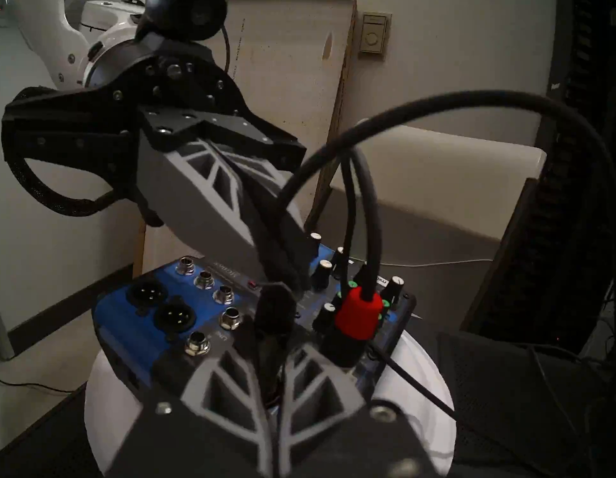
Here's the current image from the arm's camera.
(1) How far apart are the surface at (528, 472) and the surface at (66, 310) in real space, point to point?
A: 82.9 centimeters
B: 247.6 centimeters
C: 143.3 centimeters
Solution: C: 143.3 centimeters
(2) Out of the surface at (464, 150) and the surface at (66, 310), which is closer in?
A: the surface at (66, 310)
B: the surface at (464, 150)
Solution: B: the surface at (464, 150)
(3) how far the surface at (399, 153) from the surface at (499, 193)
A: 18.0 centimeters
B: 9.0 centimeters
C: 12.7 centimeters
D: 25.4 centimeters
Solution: D: 25.4 centimeters
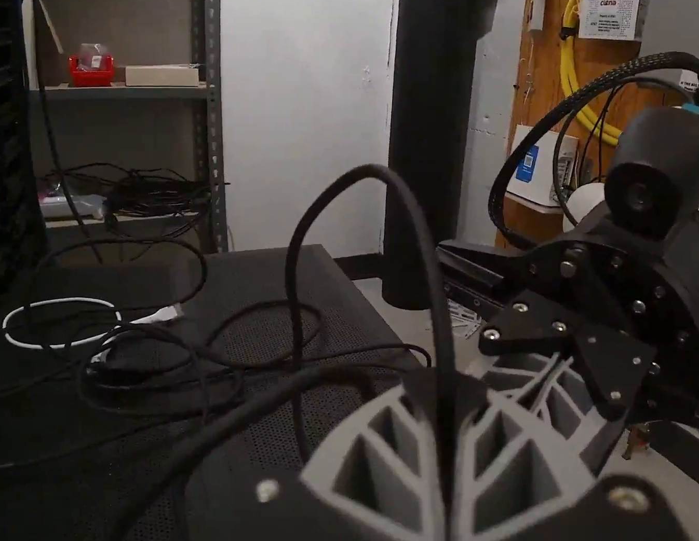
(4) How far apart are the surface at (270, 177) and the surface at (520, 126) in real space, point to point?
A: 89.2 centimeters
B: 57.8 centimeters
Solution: A: 89.2 centimeters
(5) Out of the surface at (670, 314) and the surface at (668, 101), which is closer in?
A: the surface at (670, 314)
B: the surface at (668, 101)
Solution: A: the surface at (670, 314)
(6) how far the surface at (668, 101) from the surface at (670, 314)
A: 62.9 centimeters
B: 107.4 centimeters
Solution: B: 107.4 centimeters
